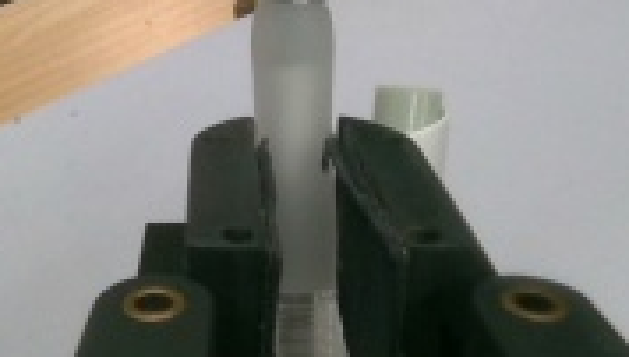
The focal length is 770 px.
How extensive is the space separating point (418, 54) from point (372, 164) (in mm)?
238

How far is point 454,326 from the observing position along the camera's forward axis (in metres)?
0.079

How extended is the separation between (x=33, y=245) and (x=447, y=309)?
0.594ft

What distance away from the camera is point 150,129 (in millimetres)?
271

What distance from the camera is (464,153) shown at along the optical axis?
28.3 cm

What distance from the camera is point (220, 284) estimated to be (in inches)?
3.03

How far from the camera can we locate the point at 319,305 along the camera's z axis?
0.300 ft

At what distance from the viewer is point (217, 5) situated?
366mm

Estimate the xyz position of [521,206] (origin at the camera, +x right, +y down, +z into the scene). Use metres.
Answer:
(0.068, 0.009, 0.268)

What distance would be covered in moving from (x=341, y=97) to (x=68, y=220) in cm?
11.4

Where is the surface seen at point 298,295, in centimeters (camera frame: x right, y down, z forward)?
(-0.2, 1.4, 9.2)

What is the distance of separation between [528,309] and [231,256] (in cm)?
2.9

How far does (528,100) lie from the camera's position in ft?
1.010

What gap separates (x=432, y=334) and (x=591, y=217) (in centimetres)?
20.5

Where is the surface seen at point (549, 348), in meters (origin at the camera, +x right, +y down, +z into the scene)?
(0.020, 0.014, 0.069)

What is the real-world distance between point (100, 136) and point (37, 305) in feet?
0.237

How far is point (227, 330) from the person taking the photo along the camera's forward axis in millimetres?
78

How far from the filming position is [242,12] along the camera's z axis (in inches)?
14.23
